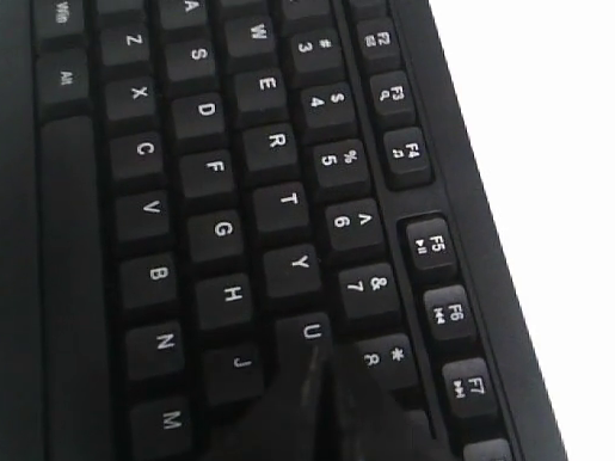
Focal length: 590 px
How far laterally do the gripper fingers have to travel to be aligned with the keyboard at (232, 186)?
For the keyboard at (232, 186): 0.025 meters left.
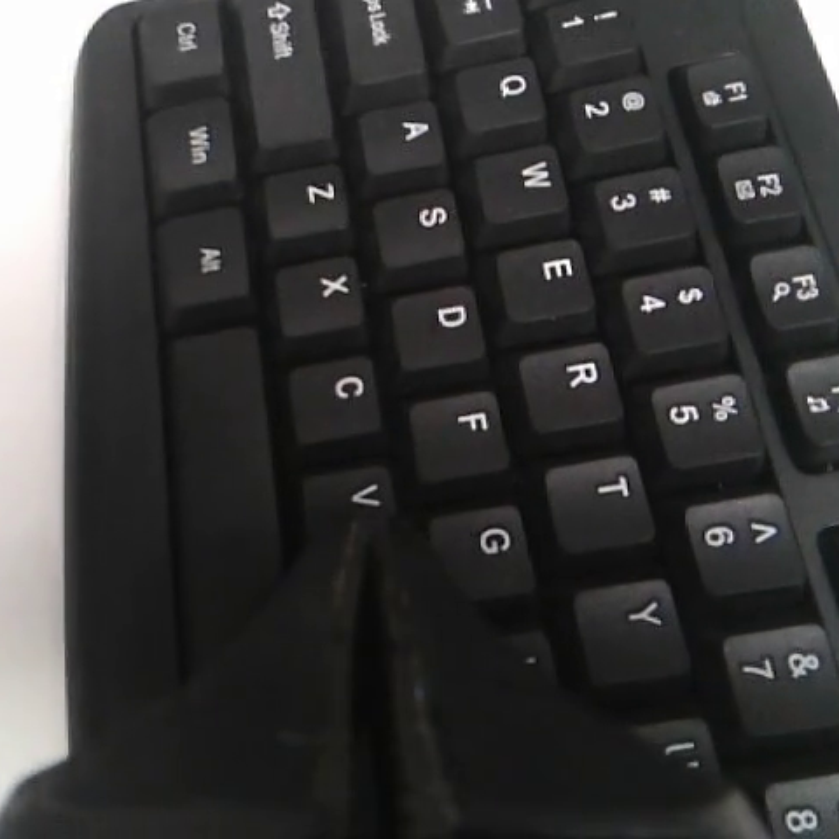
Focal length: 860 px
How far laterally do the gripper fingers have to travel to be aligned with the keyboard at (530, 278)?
For the keyboard at (530, 278): 0.028 meters right.
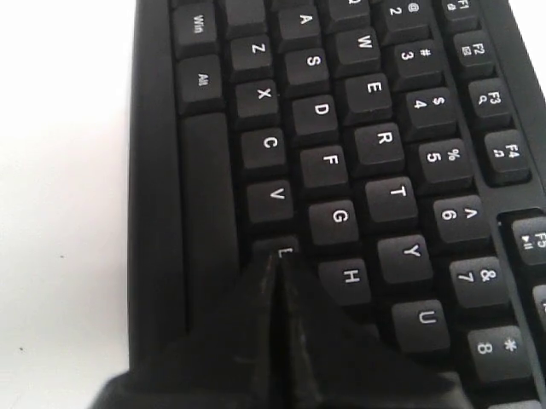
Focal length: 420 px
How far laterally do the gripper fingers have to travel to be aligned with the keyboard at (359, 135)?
For the keyboard at (359, 135): 0.028 meters right.
